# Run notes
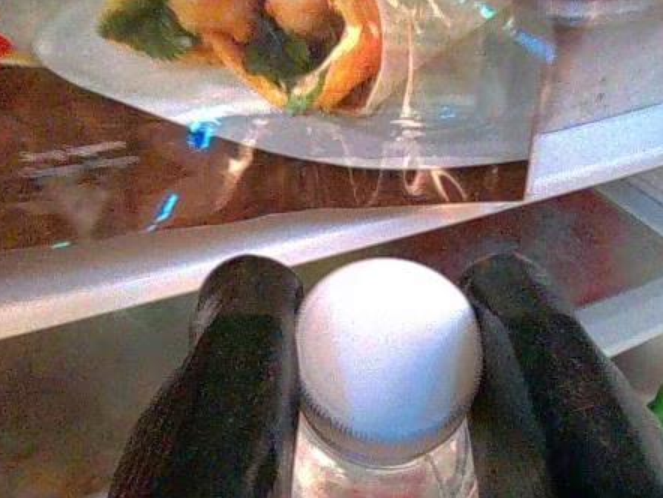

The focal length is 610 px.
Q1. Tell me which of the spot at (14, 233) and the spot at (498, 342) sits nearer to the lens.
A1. Pretty sure it's the spot at (498, 342).

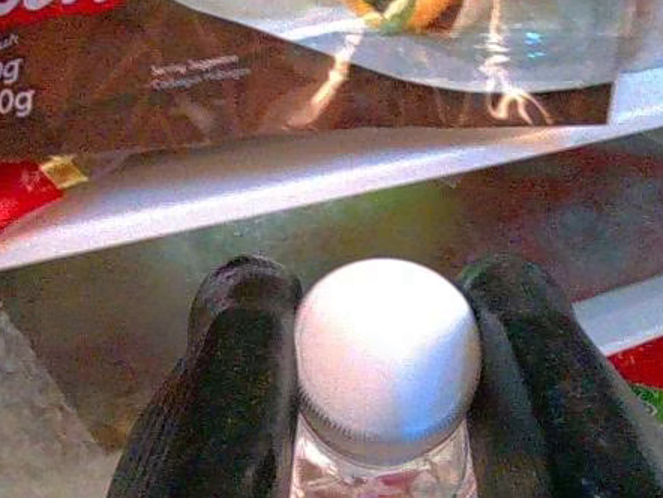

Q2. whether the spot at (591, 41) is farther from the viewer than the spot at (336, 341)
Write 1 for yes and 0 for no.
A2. 1

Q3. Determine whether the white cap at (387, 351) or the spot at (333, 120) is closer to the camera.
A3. The white cap at (387, 351), I think.

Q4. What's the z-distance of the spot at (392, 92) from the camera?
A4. The depth is 14.4 cm.

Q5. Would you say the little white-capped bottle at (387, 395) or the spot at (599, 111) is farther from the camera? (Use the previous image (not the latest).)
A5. The spot at (599, 111) is further away.

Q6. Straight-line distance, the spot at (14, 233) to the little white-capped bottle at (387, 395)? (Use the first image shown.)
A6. Somewhere around 7.6 cm.

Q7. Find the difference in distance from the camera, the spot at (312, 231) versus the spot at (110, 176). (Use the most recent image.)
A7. By about 27.1 cm.

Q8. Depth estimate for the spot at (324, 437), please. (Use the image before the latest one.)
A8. Around 8.2 cm.

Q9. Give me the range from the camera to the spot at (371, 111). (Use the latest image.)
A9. 14.4 cm, roughly.

